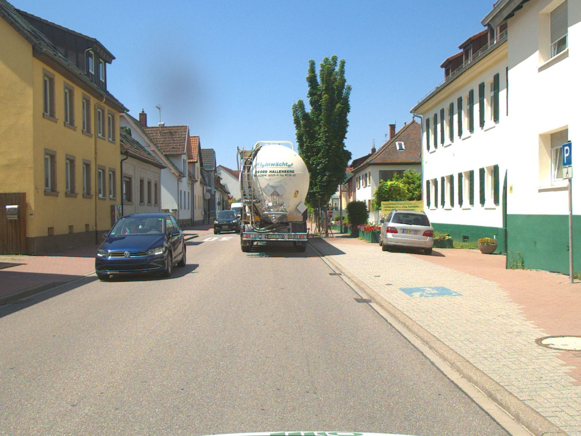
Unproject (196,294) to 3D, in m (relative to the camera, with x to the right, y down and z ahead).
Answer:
(-1.78, 1.39, 11.15)

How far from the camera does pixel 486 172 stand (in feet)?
85.3

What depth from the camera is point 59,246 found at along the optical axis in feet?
72.7

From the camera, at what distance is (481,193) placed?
1052 inches

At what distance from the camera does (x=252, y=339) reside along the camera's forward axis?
7.21m

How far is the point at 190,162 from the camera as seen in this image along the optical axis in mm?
60733

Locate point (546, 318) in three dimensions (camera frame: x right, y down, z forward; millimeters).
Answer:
(3436, 1285, 7905)

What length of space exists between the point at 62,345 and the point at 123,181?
2614cm

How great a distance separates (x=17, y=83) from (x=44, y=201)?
4.00 meters

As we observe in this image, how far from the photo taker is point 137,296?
11.1 meters

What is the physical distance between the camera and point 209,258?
1966 centimetres

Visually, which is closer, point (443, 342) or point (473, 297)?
point (443, 342)

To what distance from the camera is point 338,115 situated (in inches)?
1210

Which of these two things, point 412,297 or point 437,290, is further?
point 437,290

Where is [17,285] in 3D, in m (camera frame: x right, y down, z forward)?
(-5.88, 1.37, 12.59)

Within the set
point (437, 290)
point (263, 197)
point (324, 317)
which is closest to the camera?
point (324, 317)

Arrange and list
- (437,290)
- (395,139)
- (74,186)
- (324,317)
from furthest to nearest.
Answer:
(395,139) > (74,186) > (437,290) > (324,317)

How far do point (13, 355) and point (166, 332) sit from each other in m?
1.82

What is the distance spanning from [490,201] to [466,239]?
3.69 m

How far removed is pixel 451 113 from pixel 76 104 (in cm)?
1870

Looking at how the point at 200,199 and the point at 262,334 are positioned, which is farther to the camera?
the point at 200,199

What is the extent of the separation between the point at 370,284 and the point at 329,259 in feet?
21.1

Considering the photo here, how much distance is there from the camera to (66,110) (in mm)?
24078
